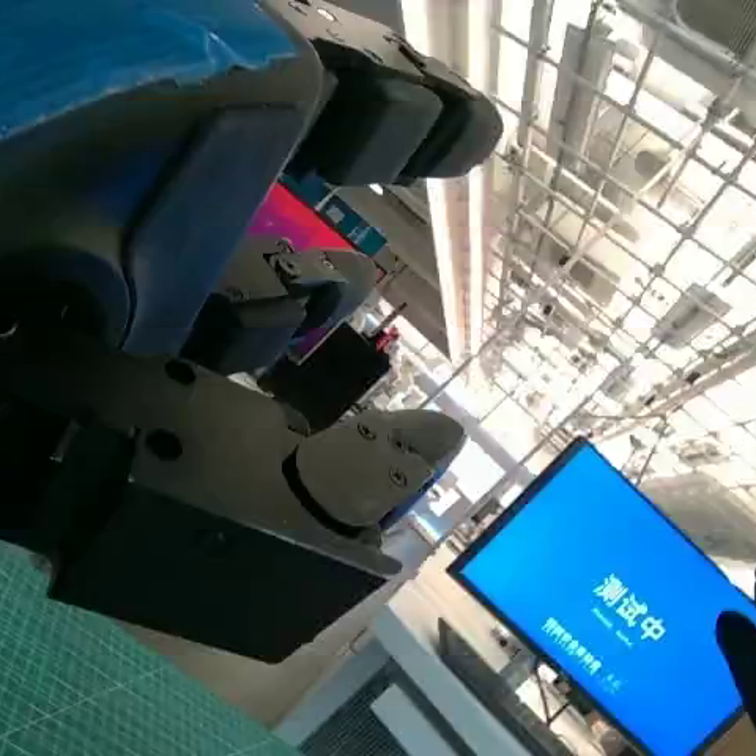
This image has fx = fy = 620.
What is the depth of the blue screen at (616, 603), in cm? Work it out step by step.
Physical size ~ 48.8 cm
Opposite edges: (512, 503), (734, 717)
Size in the image = sqrt((734 - 512)**2 + (717 - 503)**2) = 308 px
Depth = focal length * physical size / size in the image = 620 * 48.8 / 308 = 98.2 cm
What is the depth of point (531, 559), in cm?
105.0
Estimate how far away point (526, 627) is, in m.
1.041
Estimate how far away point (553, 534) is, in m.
1.055
